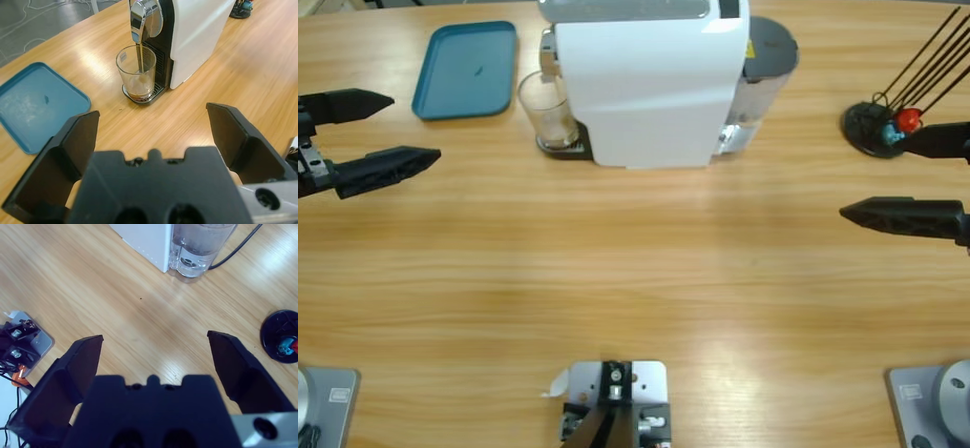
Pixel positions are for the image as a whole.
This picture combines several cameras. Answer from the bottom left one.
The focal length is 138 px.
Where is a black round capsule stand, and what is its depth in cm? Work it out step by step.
Pixel: (281, 336)
Opposite edges: (279, 311), (279, 361)
Apparent size = 361 − 311 = 50 px
Real size ≈ 10.3 cm
Depth = focal length × real size / apparent size = 138 × 10.3 / 50 = 28.4 cm
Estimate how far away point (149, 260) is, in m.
0.300
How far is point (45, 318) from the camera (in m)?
0.309
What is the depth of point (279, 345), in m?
0.259
